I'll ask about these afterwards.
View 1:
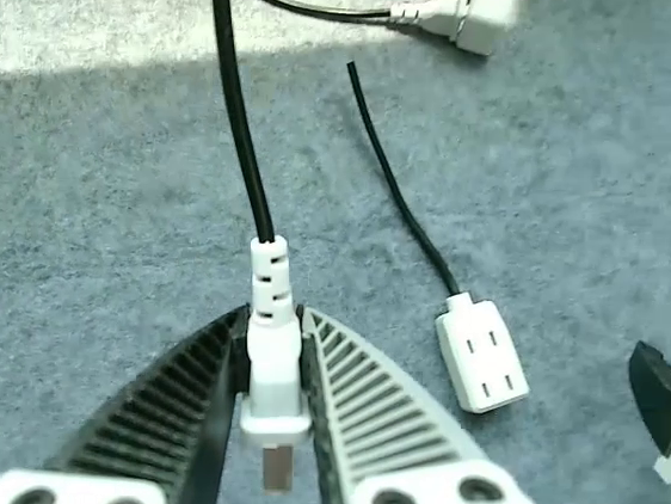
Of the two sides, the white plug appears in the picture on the right.
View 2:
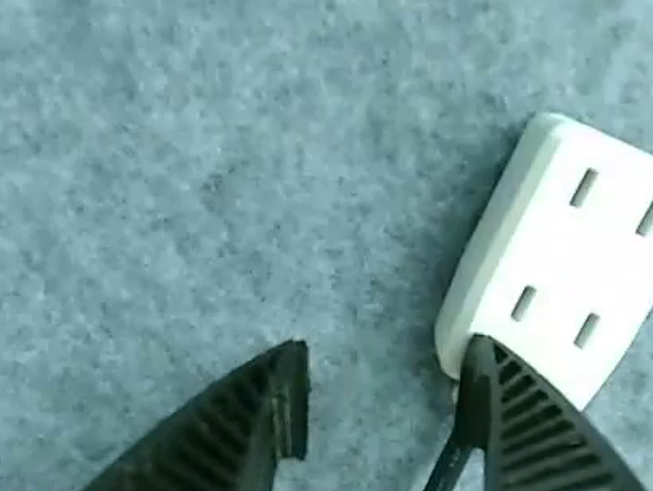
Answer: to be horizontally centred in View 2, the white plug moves left.
